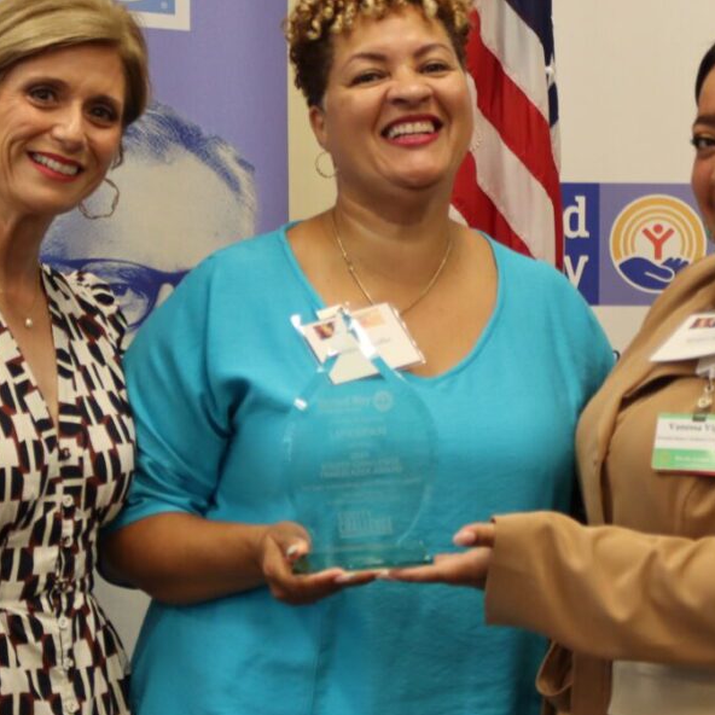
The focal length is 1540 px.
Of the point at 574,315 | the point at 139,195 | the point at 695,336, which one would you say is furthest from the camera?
the point at 139,195

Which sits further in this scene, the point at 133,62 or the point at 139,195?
the point at 139,195

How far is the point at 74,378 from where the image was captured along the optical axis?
6.63 ft

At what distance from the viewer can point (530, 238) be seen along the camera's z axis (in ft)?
9.86

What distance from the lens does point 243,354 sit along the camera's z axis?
78.9 inches

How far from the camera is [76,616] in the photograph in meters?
1.99

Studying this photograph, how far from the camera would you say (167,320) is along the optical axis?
2.10 m

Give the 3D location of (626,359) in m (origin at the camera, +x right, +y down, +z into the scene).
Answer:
(0.35, 0.00, 1.98)

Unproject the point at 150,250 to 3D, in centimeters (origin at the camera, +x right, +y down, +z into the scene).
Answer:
(-36, -18, 267)

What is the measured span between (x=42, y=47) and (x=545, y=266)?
757 mm

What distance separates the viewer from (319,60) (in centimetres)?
211

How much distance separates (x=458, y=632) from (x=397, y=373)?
34 centimetres

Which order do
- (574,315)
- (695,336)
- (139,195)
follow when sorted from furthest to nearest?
(139,195), (574,315), (695,336)

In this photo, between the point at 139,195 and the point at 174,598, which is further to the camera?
the point at 139,195

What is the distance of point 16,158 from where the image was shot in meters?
1.96

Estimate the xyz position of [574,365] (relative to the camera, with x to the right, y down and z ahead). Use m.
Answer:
(0.30, 0.01, 2.11)

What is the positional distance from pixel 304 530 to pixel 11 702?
1.38ft

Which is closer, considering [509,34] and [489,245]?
[489,245]

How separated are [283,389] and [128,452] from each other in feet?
0.75

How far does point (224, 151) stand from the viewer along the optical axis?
2.69 metres

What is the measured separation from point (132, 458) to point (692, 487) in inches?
29.0

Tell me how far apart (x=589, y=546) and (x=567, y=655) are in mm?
322

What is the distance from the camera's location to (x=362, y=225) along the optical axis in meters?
2.11
